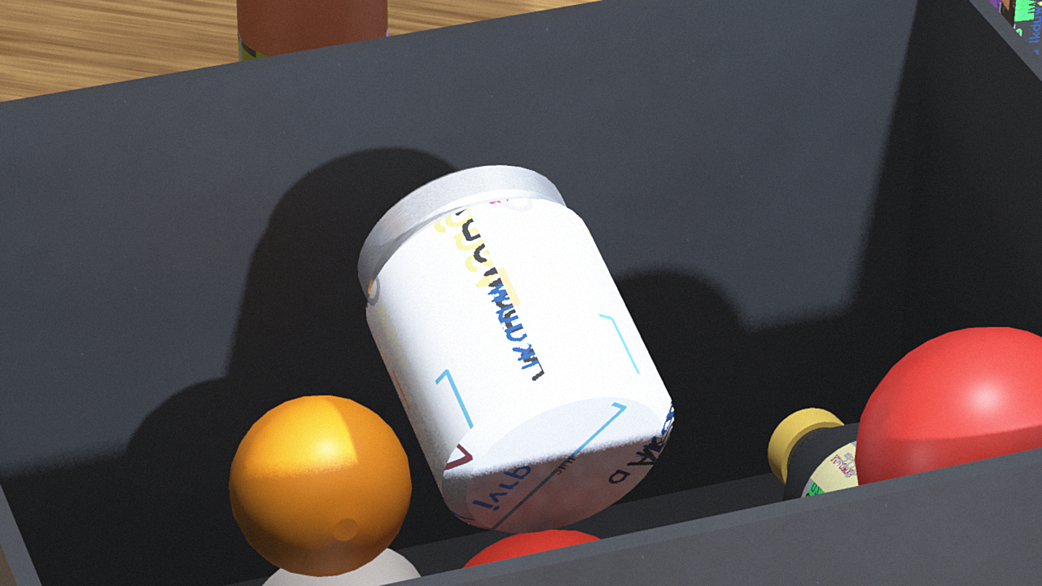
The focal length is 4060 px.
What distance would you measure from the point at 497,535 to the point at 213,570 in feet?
0.359

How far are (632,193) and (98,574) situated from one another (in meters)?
0.238

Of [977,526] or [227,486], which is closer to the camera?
[977,526]

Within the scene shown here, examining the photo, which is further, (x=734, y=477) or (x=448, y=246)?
(x=734, y=477)

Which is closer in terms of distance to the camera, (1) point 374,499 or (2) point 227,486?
(1) point 374,499

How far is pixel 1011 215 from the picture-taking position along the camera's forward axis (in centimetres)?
142.2

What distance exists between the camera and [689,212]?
1476 mm

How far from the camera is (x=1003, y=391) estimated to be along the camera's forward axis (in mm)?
1238

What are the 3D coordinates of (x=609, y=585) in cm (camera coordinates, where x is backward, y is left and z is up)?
(-116.3, -2.5, -8.4)

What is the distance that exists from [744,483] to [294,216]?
233mm

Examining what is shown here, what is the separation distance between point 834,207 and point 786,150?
3.5 cm

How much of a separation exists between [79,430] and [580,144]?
0.205 m

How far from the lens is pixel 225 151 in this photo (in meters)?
1.395

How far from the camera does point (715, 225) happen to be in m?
1.484

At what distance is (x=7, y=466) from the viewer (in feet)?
4.706

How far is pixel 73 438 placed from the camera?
143.7 centimetres

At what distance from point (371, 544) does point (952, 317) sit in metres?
0.254

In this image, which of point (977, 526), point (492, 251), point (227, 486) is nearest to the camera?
point (977, 526)

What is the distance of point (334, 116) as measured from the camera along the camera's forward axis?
1.402 meters

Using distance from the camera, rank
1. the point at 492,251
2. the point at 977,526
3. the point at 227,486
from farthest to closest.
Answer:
the point at 227,486 > the point at 492,251 > the point at 977,526

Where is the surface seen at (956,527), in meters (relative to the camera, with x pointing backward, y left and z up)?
(-1.196, -0.129, -0.069)

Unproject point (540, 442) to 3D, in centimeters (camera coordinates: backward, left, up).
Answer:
(-129.6, -0.6, -4.8)

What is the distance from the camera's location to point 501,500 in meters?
1.313
